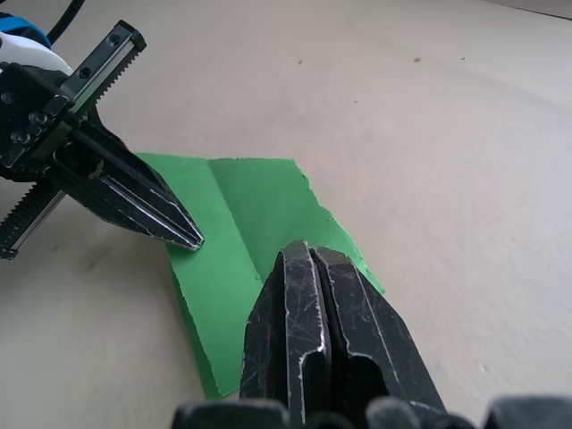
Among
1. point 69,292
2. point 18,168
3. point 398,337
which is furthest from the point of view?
point 69,292

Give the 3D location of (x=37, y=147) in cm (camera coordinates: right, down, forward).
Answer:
(-10.3, -2.7, 14.3)

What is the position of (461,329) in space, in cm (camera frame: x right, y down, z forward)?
(6.7, 4.5, 13.3)

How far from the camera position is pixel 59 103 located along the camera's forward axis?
0.142 m

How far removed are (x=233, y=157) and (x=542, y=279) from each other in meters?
0.163

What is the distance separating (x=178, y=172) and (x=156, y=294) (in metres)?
0.066

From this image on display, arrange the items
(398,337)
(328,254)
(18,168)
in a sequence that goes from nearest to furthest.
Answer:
(398,337) → (328,254) → (18,168)

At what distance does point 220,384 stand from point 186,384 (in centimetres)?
1.7

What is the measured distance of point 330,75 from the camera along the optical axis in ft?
0.714

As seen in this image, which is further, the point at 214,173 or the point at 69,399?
the point at 214,173

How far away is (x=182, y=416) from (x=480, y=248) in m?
0.139

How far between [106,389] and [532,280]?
176 mm

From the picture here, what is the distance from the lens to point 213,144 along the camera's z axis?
221 millimetres

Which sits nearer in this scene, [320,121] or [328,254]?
[328,254]

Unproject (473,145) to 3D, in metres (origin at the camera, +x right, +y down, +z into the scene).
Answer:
(0.090, -0.032, 0.168)

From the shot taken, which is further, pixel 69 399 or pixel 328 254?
pixel 69 399

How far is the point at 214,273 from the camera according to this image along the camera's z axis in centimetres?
15.6

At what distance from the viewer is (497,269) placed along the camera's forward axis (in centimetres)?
13.9

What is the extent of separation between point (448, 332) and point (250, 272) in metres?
0.084

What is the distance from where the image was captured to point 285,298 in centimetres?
6.7

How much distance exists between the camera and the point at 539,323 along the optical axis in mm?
124

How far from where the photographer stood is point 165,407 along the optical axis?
136 mm

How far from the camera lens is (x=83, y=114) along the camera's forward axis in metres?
0.155
